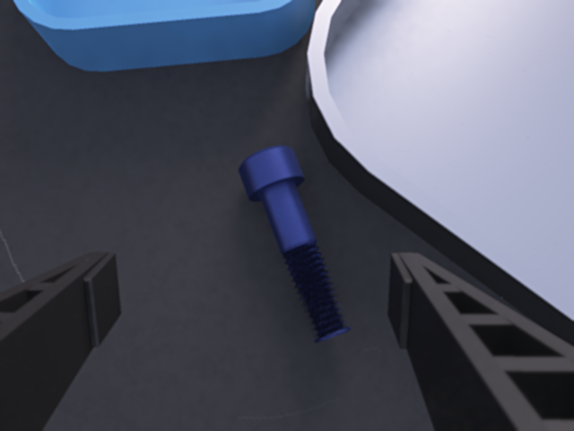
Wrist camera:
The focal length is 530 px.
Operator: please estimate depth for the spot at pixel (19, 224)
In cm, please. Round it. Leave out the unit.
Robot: 17
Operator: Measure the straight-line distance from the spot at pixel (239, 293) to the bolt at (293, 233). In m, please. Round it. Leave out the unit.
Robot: 0.03
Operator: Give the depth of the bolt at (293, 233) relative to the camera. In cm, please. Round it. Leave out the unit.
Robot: 15
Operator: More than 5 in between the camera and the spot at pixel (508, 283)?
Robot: yes
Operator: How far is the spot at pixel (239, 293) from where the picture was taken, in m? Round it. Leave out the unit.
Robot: 0.17
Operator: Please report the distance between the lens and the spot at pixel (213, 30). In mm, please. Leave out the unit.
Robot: 166
